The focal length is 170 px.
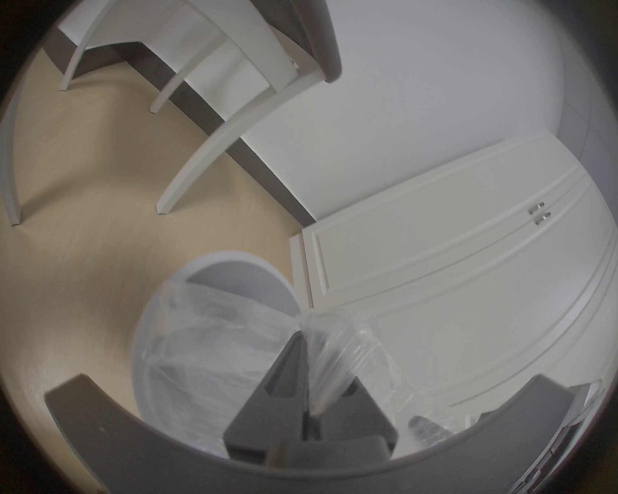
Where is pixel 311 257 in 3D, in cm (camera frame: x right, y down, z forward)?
(1.1, 4.1, 70.9)

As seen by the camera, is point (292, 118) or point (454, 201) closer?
point (454, 201)

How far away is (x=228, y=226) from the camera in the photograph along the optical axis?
49.9cm

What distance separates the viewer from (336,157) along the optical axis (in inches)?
29.05

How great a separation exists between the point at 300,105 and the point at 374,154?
42.7cm

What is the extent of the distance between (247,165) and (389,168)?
0.73 meters

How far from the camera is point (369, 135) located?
0.65m

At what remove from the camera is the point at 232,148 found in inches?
24.04

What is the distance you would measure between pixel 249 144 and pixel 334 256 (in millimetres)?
598

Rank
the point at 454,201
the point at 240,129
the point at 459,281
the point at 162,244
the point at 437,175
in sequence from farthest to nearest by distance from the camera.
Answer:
1. the point at 437,175
2. the point at 454,201
3. the point at 459,281
4. the point at 162,244
5. the point at 240,129

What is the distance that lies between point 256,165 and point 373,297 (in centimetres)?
74.2

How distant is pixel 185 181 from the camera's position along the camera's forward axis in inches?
10.39

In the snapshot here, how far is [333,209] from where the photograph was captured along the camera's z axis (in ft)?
3.38

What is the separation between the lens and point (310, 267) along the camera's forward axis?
69.1 centimetres

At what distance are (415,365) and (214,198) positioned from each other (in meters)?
0.79

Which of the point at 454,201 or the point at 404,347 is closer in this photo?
the point at 404,347

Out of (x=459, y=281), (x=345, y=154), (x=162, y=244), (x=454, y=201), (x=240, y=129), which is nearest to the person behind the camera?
(x=240, y=129)

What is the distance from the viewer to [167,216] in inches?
12.38

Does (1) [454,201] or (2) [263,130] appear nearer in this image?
(1) [454,201]

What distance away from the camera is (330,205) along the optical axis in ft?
3.28

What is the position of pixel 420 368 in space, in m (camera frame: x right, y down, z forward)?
(0.319, 0.344, 0.351)

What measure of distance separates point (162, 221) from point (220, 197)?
0.763ft

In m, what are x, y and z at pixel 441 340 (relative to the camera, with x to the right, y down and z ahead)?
(0.376, 0.263, 0.354)
